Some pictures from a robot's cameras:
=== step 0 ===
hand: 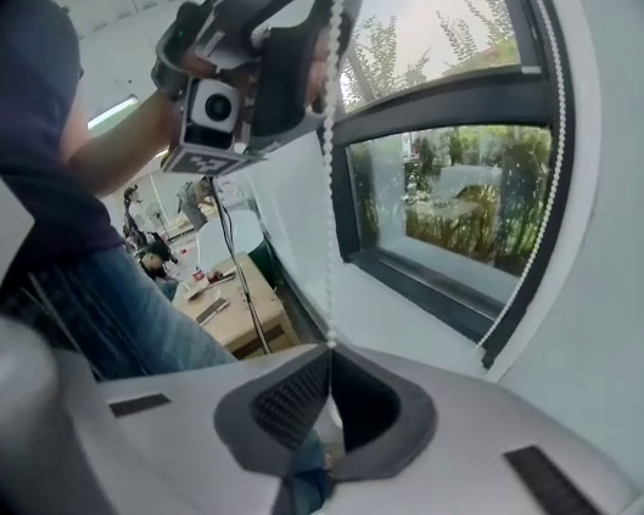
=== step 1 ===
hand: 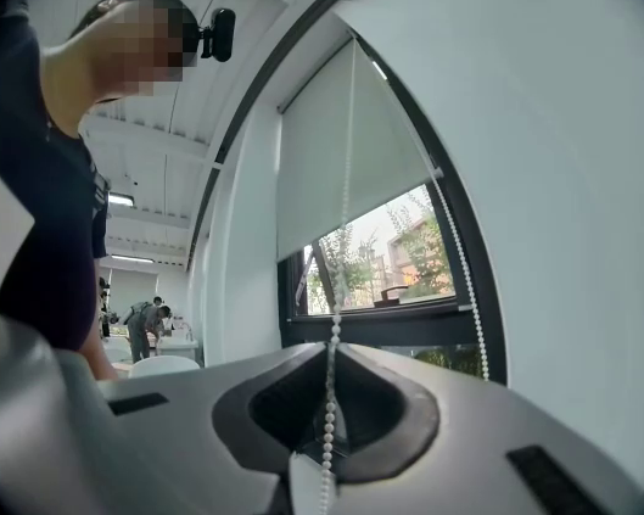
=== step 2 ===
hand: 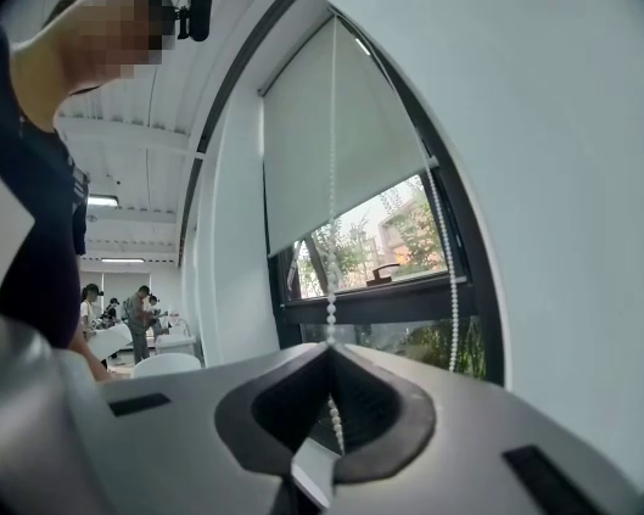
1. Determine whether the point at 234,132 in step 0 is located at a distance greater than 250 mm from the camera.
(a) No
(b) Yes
(a) No
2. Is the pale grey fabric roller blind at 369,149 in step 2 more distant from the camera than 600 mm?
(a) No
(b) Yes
(a) No
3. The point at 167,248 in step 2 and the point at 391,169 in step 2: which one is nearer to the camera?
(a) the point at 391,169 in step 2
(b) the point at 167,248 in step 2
(a) the point at 391,169 in step 2
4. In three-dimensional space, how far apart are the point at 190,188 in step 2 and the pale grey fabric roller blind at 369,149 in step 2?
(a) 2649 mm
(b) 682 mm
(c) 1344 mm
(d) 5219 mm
(a) 2649 mm
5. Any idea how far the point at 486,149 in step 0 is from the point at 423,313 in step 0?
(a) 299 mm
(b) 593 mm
(b) 593 mm
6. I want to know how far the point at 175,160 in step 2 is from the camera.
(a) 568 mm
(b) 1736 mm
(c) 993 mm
(b) 1736 mm
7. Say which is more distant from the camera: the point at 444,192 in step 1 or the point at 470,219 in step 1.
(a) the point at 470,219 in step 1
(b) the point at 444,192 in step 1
(b) the point at 444,192 in step 1
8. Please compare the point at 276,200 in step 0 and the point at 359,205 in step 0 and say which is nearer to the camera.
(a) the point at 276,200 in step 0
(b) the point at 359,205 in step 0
(a) the point at 276,200 in step 0
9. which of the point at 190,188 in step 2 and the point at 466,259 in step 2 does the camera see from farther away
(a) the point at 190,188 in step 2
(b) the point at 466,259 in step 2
(a) the point at 190,188 in step 2
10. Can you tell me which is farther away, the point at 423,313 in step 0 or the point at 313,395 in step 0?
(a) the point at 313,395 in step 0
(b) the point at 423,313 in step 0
(b) the point at 423,313 in step 0
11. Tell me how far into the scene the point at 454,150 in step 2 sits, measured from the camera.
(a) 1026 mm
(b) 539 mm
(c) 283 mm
(c) 283 mm
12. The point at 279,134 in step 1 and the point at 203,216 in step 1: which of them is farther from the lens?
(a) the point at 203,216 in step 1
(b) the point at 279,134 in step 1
(a) the point at 203,216 in step 1
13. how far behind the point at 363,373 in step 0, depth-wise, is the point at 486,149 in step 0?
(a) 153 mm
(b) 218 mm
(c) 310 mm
(c) 310 mm
